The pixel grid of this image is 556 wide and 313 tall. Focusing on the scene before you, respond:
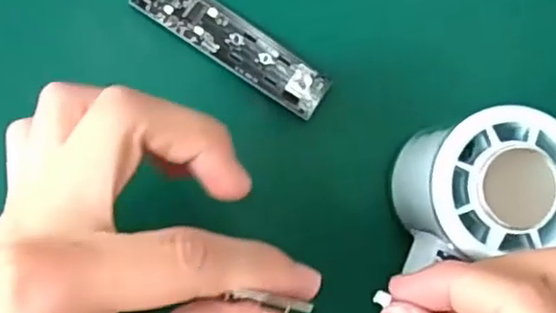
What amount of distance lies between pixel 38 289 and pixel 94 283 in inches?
0.56

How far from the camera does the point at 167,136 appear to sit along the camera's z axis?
0.195 metres

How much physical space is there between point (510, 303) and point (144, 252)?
109mm

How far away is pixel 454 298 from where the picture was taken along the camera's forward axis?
21.1 cm

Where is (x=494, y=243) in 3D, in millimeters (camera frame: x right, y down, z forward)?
(76, 31, 237)

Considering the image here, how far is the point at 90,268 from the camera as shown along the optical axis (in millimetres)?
170

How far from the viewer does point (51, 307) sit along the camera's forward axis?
16.5cm

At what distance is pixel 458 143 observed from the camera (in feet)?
0.778

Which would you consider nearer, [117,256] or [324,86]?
[117,256]

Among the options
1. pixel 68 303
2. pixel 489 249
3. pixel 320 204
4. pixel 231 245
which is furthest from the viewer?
pixel 320 204

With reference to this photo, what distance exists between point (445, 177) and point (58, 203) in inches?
5.20

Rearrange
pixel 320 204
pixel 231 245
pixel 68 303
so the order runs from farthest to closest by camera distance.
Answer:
pixel 320 204 > pixel 231 245 > pixel 68 303

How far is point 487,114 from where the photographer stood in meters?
0.239

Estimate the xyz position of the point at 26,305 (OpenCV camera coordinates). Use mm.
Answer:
(-65, 38, 164)

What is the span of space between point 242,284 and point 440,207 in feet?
0.283

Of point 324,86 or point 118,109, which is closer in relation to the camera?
point 118,109

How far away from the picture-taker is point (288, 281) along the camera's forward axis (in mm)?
193

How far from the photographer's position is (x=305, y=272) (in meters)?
0.200

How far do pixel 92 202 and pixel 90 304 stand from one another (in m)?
0.031

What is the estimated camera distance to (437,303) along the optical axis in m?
0.216

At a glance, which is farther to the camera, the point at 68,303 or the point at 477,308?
the point at 477,308

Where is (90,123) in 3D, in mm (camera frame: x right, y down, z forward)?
(-55, -10, 190)
